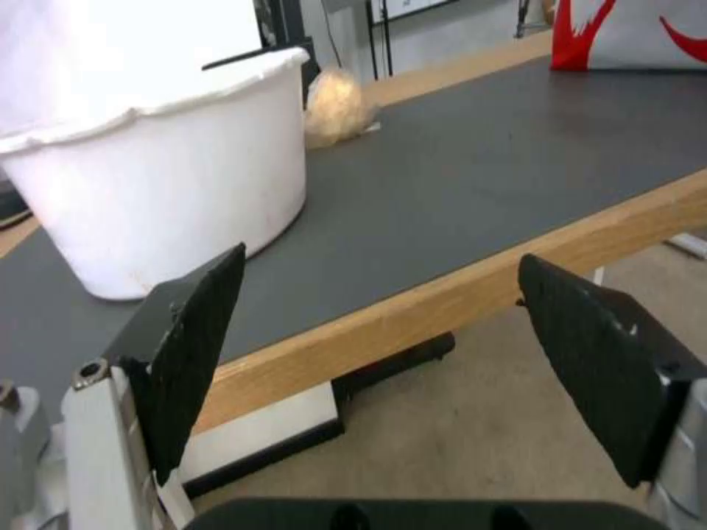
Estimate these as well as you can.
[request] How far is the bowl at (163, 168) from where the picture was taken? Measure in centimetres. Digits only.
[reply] 20.3
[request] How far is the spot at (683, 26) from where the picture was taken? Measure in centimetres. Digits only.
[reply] 36.1
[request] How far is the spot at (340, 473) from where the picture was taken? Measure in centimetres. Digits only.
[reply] 108.7
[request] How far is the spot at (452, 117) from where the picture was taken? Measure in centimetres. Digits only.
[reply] 44.2
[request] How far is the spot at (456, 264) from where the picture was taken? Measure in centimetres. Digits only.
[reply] 21.7
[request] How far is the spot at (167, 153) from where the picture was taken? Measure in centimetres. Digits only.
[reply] 20.0
